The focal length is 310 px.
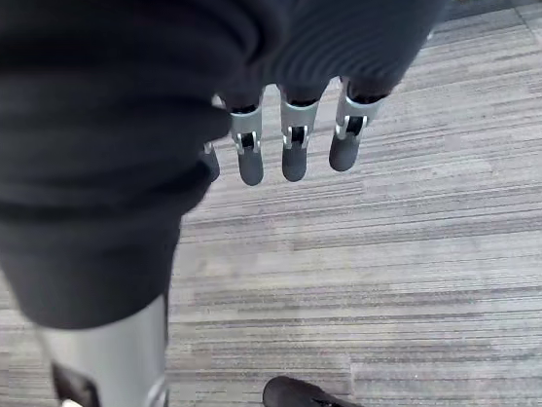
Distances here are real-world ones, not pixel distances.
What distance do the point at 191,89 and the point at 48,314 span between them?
6.7cm

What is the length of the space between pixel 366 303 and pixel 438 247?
6.32 inches

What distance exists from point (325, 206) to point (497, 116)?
1.321 feet

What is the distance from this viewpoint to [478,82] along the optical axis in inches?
29.09

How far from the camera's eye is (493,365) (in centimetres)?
49.9

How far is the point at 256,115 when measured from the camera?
0.525 feet

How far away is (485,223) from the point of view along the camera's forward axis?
58.0cm

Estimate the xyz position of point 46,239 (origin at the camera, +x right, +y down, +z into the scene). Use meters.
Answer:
(-0.047, 0.007, 0.061)

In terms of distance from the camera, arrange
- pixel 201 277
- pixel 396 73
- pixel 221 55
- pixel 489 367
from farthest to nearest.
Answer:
pixel 201 277 > pixel 489 367 > pixel 396 73 > pixel 221 55

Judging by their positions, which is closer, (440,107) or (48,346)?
(48,346)

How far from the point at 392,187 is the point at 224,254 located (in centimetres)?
36.9

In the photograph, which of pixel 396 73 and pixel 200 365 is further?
pixel 200 365

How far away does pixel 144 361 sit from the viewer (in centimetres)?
9.5

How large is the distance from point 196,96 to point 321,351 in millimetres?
555

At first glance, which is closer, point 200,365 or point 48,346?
point 48,346

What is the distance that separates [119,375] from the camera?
0.295ft

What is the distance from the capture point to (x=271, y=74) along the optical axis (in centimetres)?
9.2

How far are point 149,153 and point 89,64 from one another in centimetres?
1.9

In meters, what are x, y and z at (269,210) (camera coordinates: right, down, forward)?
(-0.005, 0.016, 0.670)

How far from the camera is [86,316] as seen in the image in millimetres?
76

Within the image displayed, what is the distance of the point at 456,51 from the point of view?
0.796 m

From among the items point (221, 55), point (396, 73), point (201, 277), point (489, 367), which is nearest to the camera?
point (221, 55)

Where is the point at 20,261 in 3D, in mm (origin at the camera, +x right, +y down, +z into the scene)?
(-55, 13, 63)
